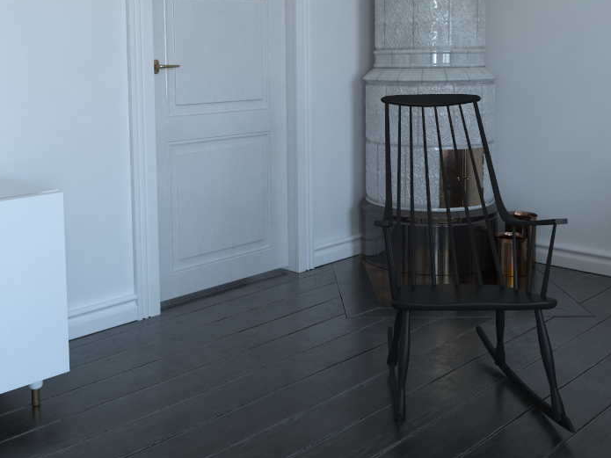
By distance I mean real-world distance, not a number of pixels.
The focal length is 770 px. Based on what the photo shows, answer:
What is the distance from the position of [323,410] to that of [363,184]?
2.12 meters

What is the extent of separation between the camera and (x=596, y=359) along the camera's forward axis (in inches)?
123

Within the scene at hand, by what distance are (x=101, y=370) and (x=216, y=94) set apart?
1448mm

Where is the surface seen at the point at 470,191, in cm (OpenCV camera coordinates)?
(87, -21, 417)

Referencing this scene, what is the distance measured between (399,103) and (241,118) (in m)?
1.06

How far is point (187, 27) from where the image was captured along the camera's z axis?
3530 millimetres

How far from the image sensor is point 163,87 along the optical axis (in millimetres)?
3482

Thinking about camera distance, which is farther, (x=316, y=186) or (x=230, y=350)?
(x=316, y=186)

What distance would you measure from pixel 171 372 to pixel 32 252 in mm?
762

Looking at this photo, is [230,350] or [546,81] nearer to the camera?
[230,350]

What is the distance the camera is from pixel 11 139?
293 centimetres

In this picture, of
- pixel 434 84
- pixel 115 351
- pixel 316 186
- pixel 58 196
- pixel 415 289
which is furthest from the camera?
pixel 316 186

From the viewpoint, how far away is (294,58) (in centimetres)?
400

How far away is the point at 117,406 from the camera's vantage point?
267 centimetres

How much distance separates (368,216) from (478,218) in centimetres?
59

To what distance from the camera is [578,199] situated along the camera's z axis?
167 inches

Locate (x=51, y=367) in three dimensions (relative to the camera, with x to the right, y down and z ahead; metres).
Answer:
(-0.84, 0.45, 2.59)

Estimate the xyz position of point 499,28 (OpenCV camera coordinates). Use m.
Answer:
(1.10, -1.13, 4.35)

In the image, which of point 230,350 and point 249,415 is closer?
point 249,415

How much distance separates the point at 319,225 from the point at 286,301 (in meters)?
0.71

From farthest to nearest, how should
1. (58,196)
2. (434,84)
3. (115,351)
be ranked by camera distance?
(434,84), (115,351), (58,196)

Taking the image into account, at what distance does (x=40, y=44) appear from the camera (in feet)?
9.67

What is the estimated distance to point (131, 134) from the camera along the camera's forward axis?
3.32m
